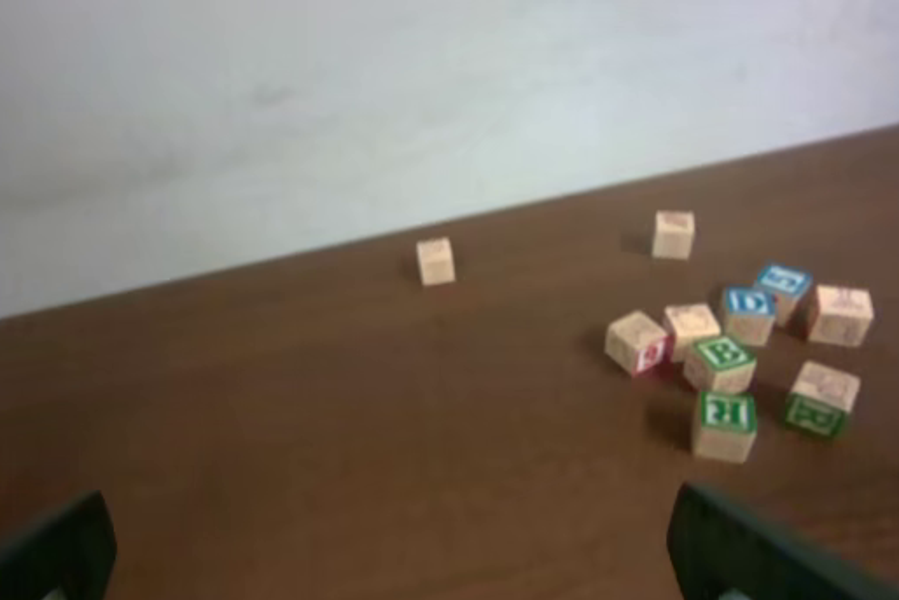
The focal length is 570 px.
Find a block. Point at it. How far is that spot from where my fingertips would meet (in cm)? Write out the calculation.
Where the fingertips would meet: at (389, 516), depth ≈ 9.5 cm
Block: at (826, 387), depth ≈ 34.7 cm
Ahead = object depth - fingertip depth = 34.7 - 9.5 = 25.2 cm
Right of the fingertips ≈ 26.7 cm
Down from the fingertips ≈ 1.1 cm
Straight-line distance = √(ahead² + right² + down²) = √(25.2² + 26.7² + 1.1²) = 36.7 cm
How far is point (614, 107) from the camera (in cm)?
56.8
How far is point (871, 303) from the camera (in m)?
0.425
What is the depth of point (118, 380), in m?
0.514
